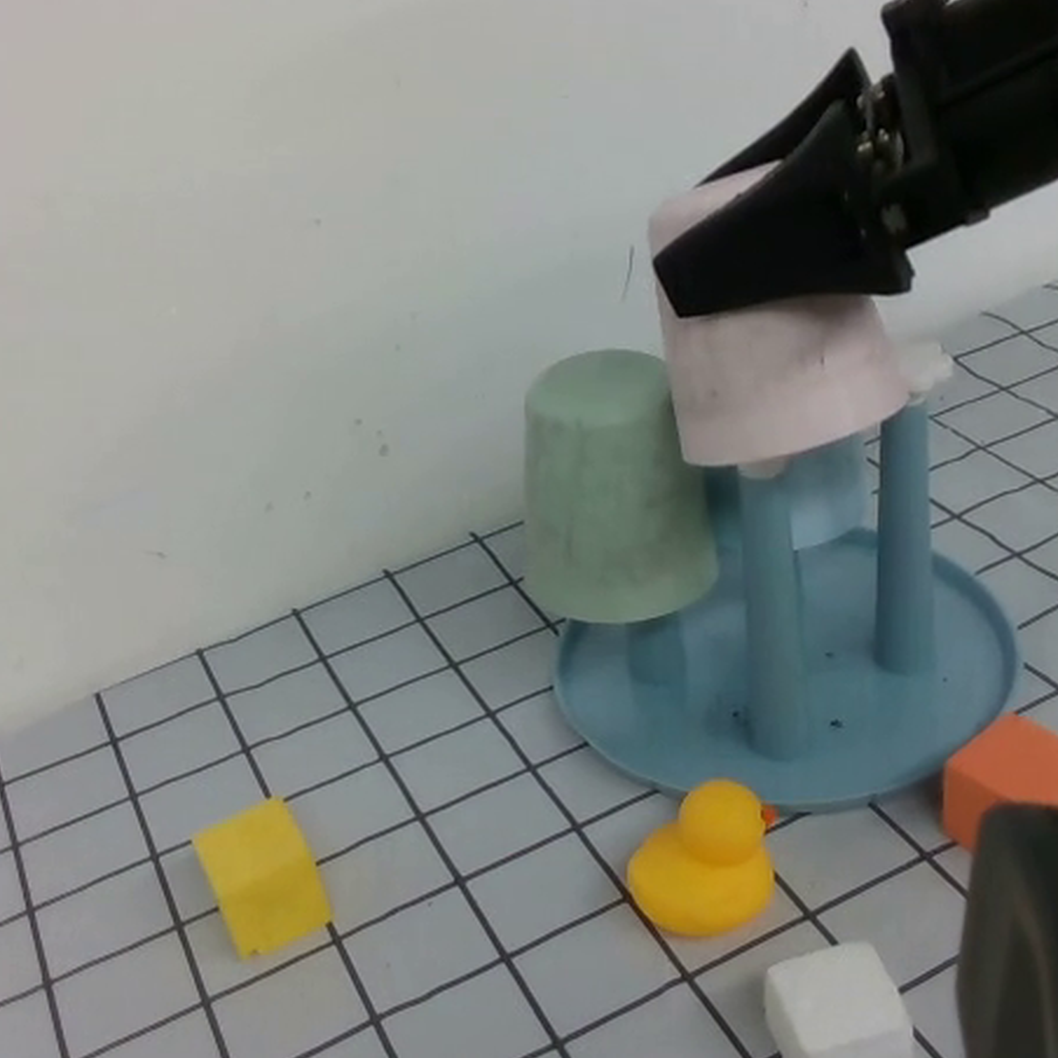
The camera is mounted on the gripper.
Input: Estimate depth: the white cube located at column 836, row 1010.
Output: Somewhere near 16.5 in.
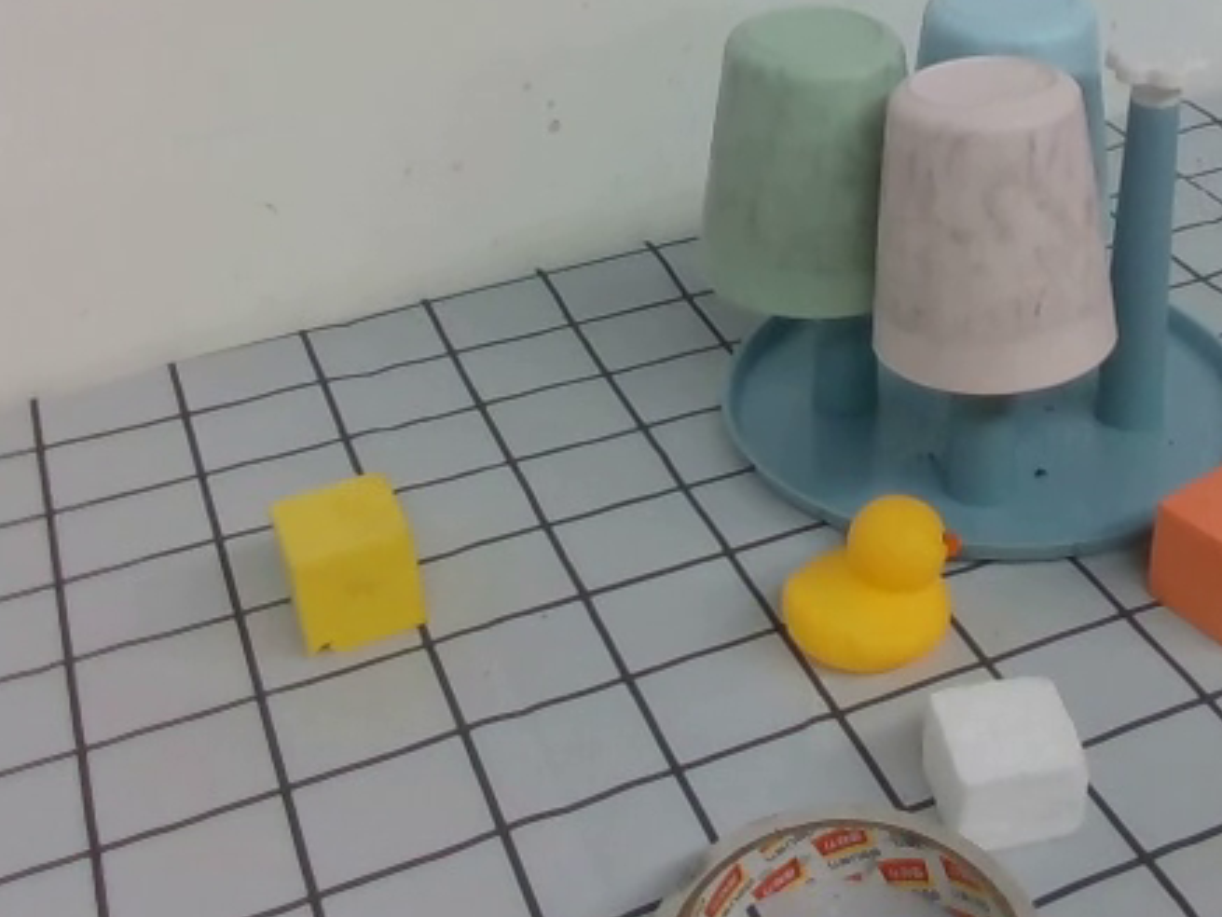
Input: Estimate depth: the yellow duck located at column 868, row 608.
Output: Somewhere near 19.4 in.
